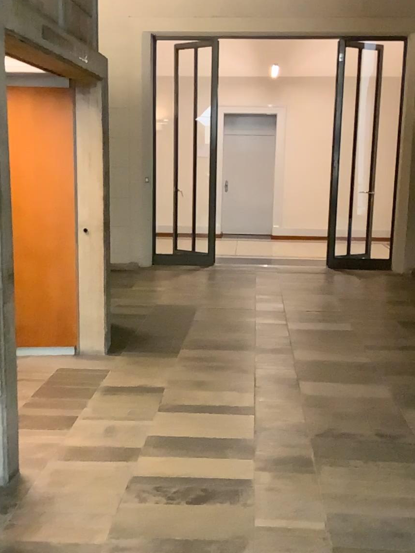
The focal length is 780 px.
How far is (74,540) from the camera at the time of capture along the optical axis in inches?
122

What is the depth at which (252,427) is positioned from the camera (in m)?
4.38

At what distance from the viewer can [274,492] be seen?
11.6ft

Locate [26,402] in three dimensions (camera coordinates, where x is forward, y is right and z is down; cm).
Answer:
(475, -111, 77)

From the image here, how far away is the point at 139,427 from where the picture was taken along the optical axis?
14.3 ft

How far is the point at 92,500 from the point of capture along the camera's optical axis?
345 cm

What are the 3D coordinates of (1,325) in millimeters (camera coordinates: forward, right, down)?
(3526, -940, 224)

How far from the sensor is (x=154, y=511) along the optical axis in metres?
3.35

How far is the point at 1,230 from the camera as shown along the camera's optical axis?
348 cm

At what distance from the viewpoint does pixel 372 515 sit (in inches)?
132

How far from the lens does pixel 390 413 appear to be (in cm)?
468
